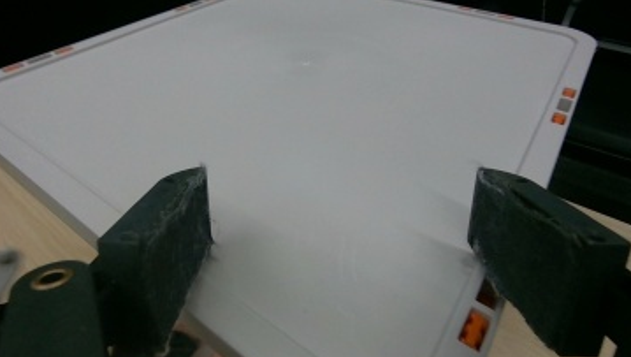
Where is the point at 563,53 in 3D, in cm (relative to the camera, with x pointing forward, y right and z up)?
(21.9, 14.2, 7.2)

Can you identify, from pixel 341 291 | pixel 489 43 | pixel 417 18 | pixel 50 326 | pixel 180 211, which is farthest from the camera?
pixel 417 18

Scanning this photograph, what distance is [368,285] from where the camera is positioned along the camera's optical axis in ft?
0.351

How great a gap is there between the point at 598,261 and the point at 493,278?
2.8 centimetres

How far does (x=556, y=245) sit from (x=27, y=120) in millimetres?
193

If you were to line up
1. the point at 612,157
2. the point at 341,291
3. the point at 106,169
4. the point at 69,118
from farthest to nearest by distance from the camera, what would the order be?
1. the point at 612,157
2. the point at 69,118
3. the point at 106,169
4. the point at 341,291

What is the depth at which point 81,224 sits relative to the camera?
10.0 cm

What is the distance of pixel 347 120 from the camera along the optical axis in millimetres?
167

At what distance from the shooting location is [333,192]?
0.394ft

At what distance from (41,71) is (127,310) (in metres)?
0.184

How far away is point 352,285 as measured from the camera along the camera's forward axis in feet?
0.350

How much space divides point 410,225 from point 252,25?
0.182 meters

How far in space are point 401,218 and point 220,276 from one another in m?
0.062

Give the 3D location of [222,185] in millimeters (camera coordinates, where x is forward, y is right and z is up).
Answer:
(122, -30, -2)

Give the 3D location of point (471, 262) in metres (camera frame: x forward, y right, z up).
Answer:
(0.095, 0.038, -0.021)

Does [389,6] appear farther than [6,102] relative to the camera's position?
Yes

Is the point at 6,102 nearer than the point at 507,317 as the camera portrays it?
Yes

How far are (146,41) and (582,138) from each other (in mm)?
931

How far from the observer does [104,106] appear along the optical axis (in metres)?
0.169

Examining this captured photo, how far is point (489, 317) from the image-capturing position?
0.083 metres

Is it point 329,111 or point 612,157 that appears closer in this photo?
point 329,111

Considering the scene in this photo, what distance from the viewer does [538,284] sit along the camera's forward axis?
0.073 m

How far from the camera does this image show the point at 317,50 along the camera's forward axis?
0.218 meters
